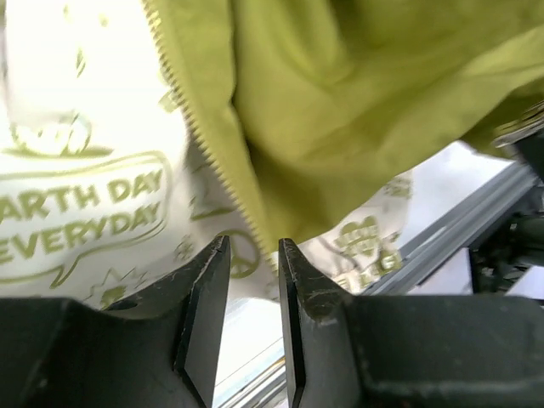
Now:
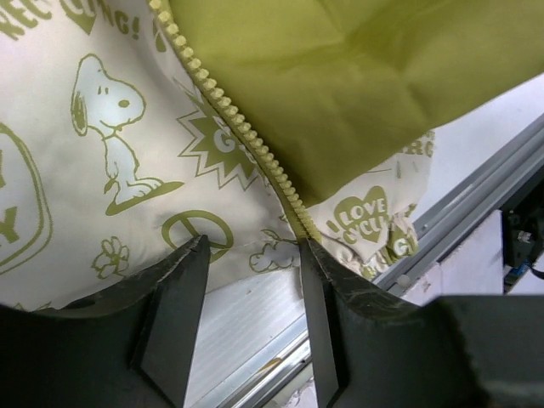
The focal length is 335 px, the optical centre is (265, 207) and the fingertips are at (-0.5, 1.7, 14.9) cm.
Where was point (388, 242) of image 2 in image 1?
[379, 258]
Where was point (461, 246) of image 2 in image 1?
[437, 274]
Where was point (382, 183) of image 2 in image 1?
[374, 214]
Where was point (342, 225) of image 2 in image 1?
[345, 243]
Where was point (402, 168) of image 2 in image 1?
[389, 206]
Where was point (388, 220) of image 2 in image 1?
[378, 242]
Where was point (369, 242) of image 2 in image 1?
[365, 257]
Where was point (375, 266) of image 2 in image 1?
[369, 275]
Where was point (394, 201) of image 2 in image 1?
[383, 228]
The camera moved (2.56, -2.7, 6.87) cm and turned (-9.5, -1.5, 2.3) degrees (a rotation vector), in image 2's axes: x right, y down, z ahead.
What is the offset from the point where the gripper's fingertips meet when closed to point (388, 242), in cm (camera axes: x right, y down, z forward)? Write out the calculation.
Same point in image 1: (379, 258)
Lens distortion: small
Corrected for the turn = (379, 258) rotated by (9.5, 1.5, -2.3) degrees = (389, 198)
Parallax in y = 198 - 242 = -44 px
Pixels from centre = 198 - 207 = -9 px
Depth = (focal length * move down - pixels from centre * move ahead) / parallax = (335 * (-2.7) - (-9) * 6.87) / (-44) = (-904.5 - (-61.83)) / (-44) = -842.67 / (-44) = 19.2 cm
Right of the camera = (x - centre x) * depth / focal length = (388 - 265) * 19.2 / 335 = 7.0 cm
Down from the camera = (y - centre y) * depth / focal length = (242 - 207) * 19.2 / 335 = 2.0 cm
Offset = (right, down, depth) - fingertips = (7.0, 2.0, 19.2) - (-0.5, 1.7, 14.9) = (7.5, 0.3, 4.3) cm
Is that point where the fingertips would close? no
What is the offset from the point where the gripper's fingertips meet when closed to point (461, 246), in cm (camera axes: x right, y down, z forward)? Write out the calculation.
Same point in image 1: (437, 274)
Lens distortion: small
Corrected for the turn = (437, 274) rotated by (9.5, 1.5, -2.3) degrees = (447, 211)
Parallax in y = 211 - 246 = -35 px
Pixels from centre = 211 - 207 = 4 px
Depth = (focal length * move down - pixels from centre * move ahead) / parallax = (335 * (-2.7) - 4 * 6.87) / (-35) = (-904.5 - 27.48) / (-35) = -931.98 / (-35) = 26.6 cm
Right of the camera ~ 15.8 cm
Down from the camera ~ 3.2 cm
Offset = (right, down, depth) - fingertips = (15.8, 3.2, 26.6) - (-0.5, 1.7, 14.9) = (16.3, 1.5, 11.7) cm
Is that point where the fingertips would close? no
